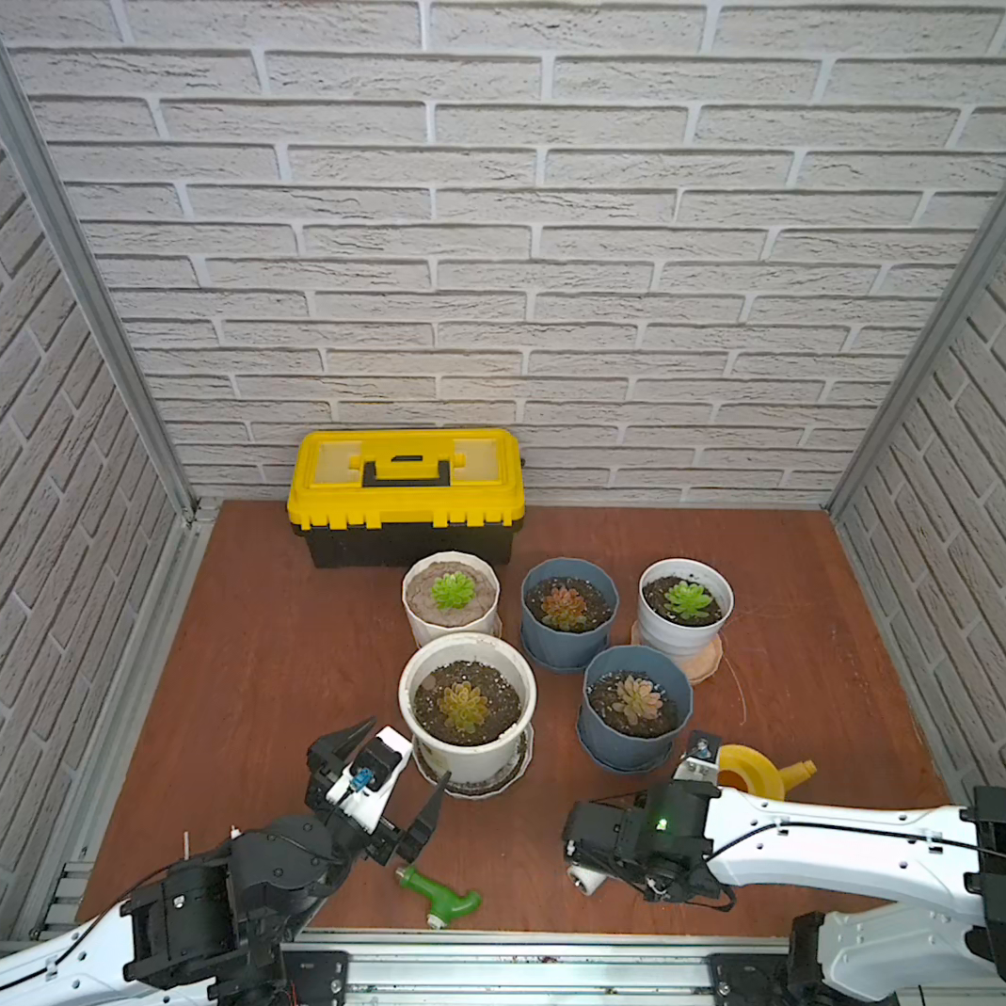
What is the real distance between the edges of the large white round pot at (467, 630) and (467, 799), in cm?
22.6
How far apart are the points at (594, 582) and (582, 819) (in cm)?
42.4
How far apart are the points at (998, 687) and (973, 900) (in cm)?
58.2
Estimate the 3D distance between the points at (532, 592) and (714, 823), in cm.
49.7
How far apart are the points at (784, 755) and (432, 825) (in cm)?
56.5
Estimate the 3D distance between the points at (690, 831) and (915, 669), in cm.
70.9
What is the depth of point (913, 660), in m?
1.063
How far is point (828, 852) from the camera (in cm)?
48.7
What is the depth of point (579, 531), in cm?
120.8
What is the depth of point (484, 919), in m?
0.808
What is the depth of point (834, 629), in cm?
107.1
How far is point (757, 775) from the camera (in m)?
0.790
